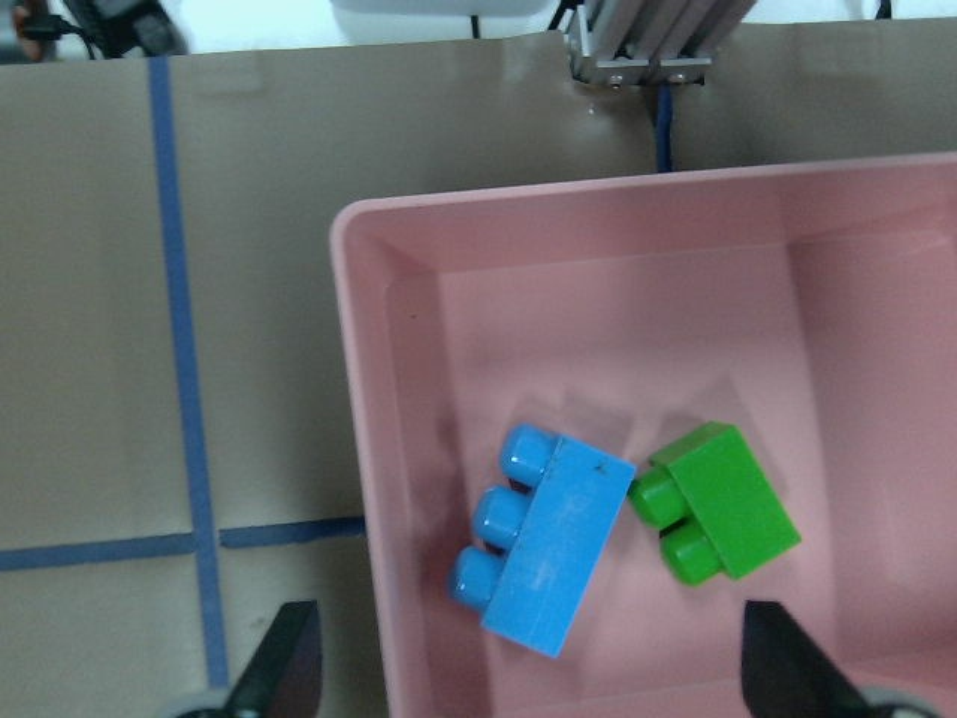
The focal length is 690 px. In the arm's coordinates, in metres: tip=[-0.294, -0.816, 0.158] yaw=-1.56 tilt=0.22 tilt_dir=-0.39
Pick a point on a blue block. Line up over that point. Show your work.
Blue block: at (549, 530)
Where the gripper would land: (483, 521)
Offset right in the image ≈ 0.029 m
Offset up in the image ≈ -0.004 m
Image right, in the arm's axes = (cos(yaw), sin(yaw)) = (cos(-1.56), sin(-1.56)) = (0.011, -1.000)
Image up, in the arm's axes = (-sin(yaw), cos(yaw)) = (1.000, 0.011)
Move = offset right × image right + offset up × image up = 0.029 × (0.011, -1.000) + (-0.004) × (1.000, 0.011) = (-0.004, -0.029) m
New position = tip + move = (-0.294, -0.816) + (-0.004, -0.029) = (-0.298, -0.845) m
Length of the move = √((-0.004)² + (-0.029)²) = 0.029 m
Lined up already (within 0.02 m)? 0.029 ≥ 0.02, so no
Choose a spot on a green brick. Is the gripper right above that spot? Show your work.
Green brick: at (706, 494)
Where the gripper would land: (483, 521)
Offset right in the image ≈ 0.100 m
Offset up in the image ≈ 0.010 m
Image right, in the arm's axes = (cos(yaw), sin(yaw)) = (cos(-1.56), sin(-1.56)) = (0.011, -1.000)
Image up, in the arm's axes = (-sin(yaw), cos(yaw)) = (1.000, 0.011)
Move = offset right × image right + offset up × image up = 0.100 × (0.011, -1.000) + 0.010 × (1.000, 0.011) = (0.011, -0.100) m
New position = tip + move = (-0.294, -0.816) + (0.011, -0.100) = (-0.283, -0.916) m
Length of the move = √(0.011² + (-0.100)²) = 0.101 m
Lined up (within 0.02 m)? 0.101 ≥ 0.02, so no
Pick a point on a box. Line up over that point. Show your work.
Box: at (775, 302)
Where the gripper would land: (483, 521)
Offset right in the image ≈ 0.153 m
Offset up in the image ≈ 0.103 m
Image right, in the arm's axes = (cos(yaw), sin(yaw)) = (cos(-1.56), sin(-1.56)) = (0.011, -1.000)
Image up, in the arm's axes = (-sin(yaw), cos(yaw)) = (1.000, 0.011)
Move = offset right × image right + offset up × image up = 0.153 × (0.011, -1.000) + 0.103 × (1.000, 0.011) = (0.105, -0.152) m
New position = tip + move = (-0.294, -0.816) + (0.105, -0.152) = (-0.189, -0.968) m
Length of the move = √(0.105² + (-0.152)²) = 0.185 m
Lined up already (within 0.02 m)? 0.185 ≥ 0.02, so no
